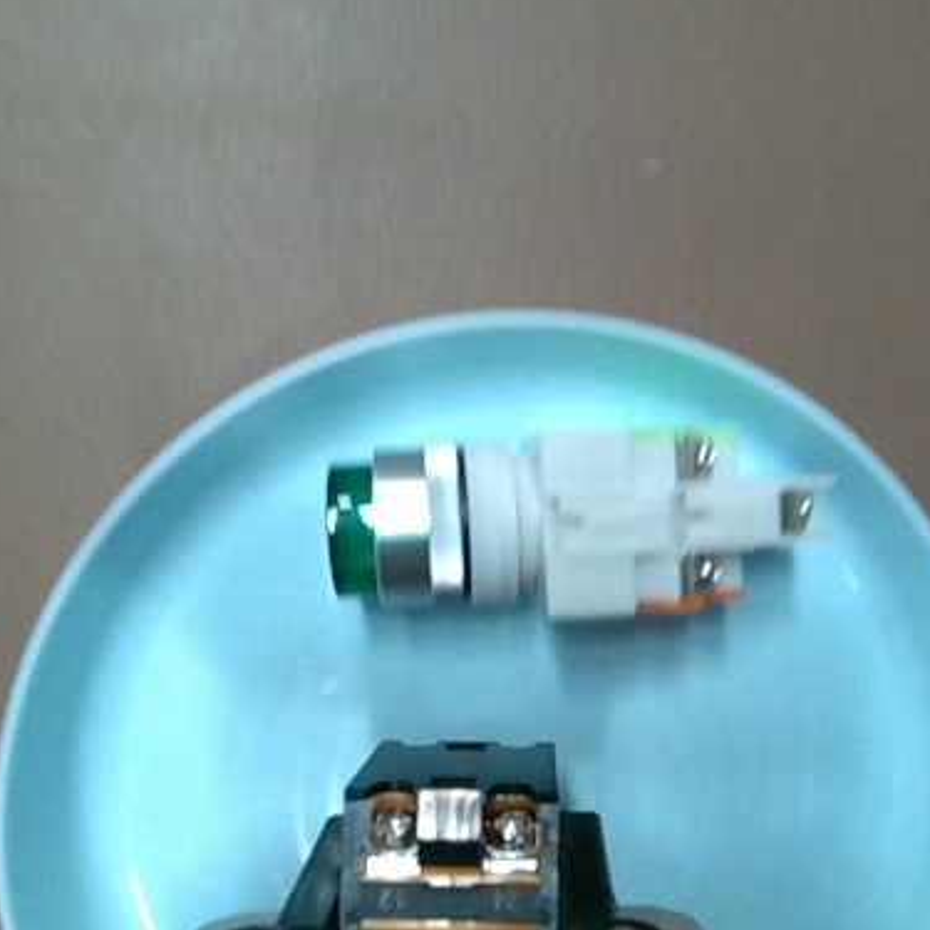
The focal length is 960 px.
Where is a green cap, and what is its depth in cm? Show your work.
Location: (353, 559)
Endpoints: (346, 467), (353, 594)
Size in the image = √((353 - 346)² + (594 - 467)²) = 127 px
True size ≈ 2.1 cm
Depth = focal length × true size / size in the image = 960 × 2.1 / 127 = 15.9 cm
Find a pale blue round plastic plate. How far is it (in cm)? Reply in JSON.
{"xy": [789, 755], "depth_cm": 19.4}
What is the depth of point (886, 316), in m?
0.194
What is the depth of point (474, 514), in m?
0.156
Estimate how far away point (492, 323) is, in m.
0.167
